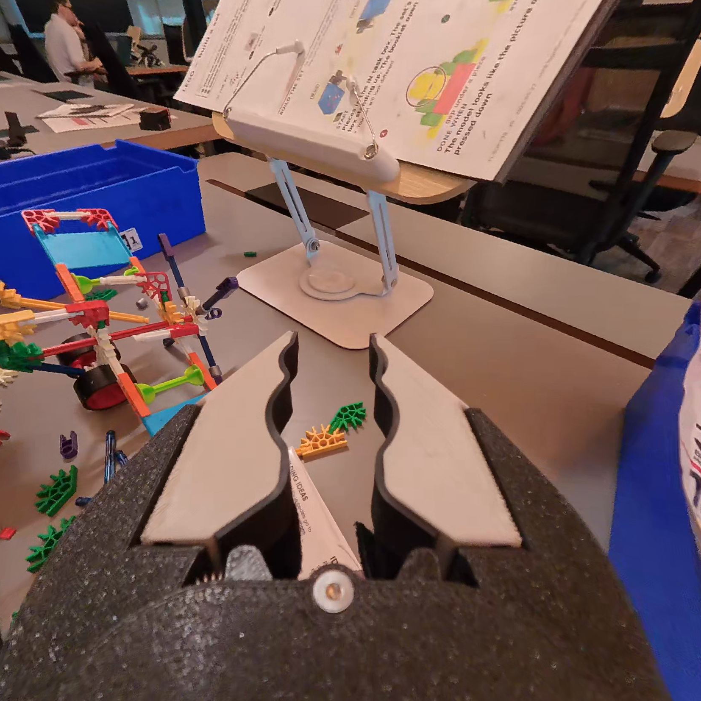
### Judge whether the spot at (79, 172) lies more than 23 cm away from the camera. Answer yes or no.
Yes.

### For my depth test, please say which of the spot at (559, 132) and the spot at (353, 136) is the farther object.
The spot at (559, 132).

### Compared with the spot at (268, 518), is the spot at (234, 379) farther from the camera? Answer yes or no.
Yes.

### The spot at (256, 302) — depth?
42.2 cm.

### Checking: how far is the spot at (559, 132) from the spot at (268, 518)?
144.9 cm.

